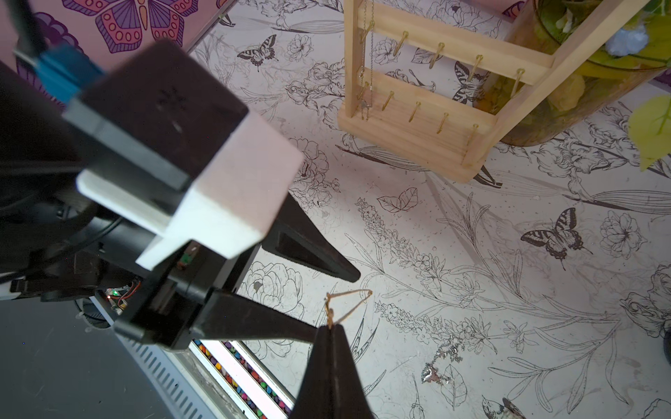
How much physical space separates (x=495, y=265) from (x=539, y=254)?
6.5 centimetres

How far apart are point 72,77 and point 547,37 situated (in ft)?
1.28

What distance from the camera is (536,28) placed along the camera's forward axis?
0.854 feet

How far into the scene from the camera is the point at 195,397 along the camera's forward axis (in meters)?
0.35

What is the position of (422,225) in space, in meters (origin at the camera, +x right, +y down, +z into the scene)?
(0.149, 0.030, 0.376)

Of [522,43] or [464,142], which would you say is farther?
[464,142]

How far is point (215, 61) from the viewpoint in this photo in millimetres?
504

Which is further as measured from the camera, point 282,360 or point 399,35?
point 282,360

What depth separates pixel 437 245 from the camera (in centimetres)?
36.7

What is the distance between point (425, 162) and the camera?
0.39 m

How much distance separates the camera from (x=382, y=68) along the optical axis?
453mm

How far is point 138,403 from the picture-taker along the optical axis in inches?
14.20

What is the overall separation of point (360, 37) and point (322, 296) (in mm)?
339

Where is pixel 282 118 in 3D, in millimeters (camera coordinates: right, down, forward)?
(-91, -156, 452)

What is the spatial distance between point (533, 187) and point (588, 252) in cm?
11.0

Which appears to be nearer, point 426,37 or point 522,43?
point 426,37

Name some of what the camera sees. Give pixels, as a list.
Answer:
- jewelry display stand (417, 108)
- necklace (349, 303)
- silver chain (371, 68)

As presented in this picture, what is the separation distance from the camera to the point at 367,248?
0.38 m
